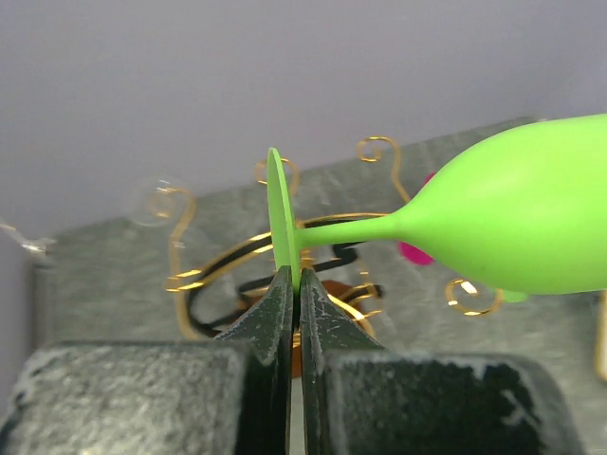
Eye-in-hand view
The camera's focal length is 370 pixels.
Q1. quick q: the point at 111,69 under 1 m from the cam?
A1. yes

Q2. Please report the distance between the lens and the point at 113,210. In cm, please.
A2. Roughly 67.3 cm from the viewpoint.

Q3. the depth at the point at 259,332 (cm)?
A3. About 8.5 cm.

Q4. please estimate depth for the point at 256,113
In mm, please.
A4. Depth: 621 mm.

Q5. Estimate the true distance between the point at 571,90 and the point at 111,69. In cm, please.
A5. Somewhere around 96.8 cm.

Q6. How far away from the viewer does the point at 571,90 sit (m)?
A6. About 0.862 m.

